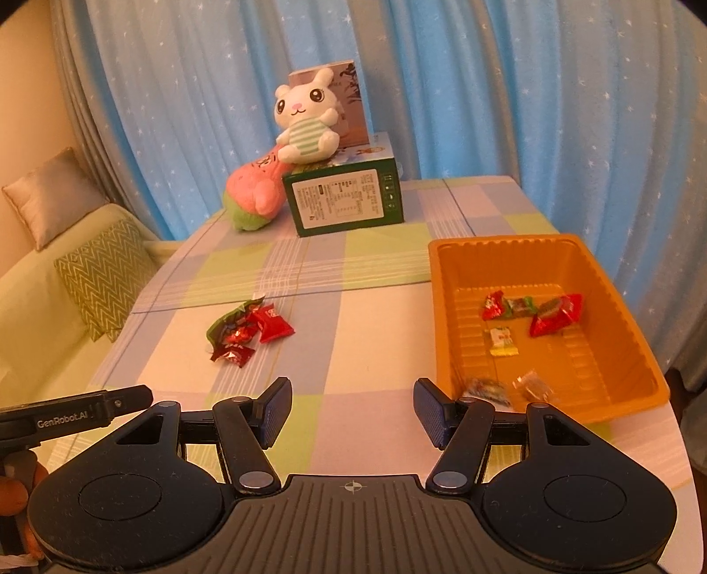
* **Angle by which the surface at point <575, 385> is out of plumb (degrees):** 89°
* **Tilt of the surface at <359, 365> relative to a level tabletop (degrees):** 0°
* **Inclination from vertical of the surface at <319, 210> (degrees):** 4°
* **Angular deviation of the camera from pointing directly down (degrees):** 53°
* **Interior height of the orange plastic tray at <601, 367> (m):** 0.07 metres
